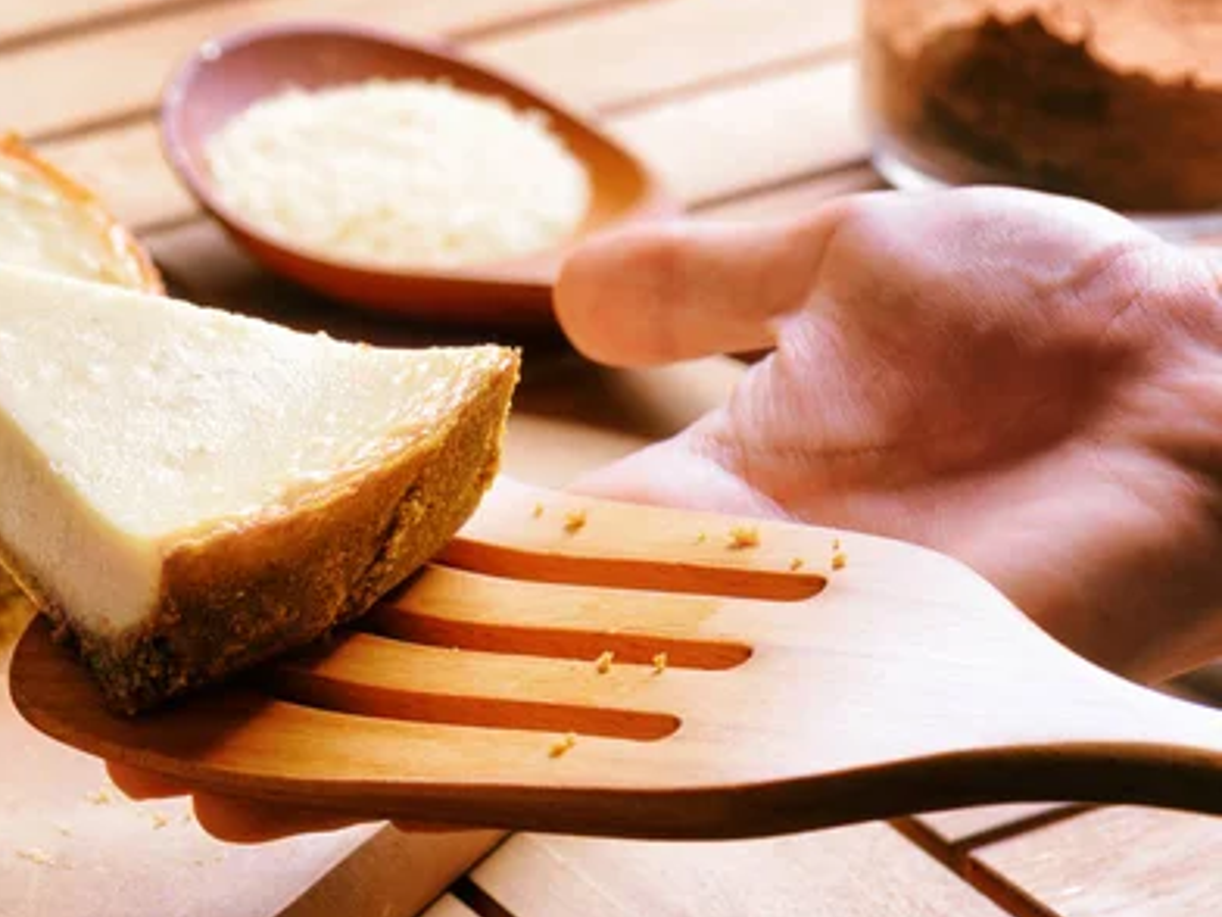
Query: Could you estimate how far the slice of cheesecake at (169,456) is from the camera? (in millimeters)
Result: It's about 476 mm away.
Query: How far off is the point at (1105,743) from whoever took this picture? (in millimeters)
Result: I'd estimate 416 mm.
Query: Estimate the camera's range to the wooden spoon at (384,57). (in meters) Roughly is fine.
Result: Approximately 0.68 m.
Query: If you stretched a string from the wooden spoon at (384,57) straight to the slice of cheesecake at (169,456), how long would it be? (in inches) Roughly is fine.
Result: Around 9 in, point to point.
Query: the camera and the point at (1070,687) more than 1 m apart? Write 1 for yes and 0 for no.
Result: 0
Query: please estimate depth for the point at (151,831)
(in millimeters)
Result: 493 mm.
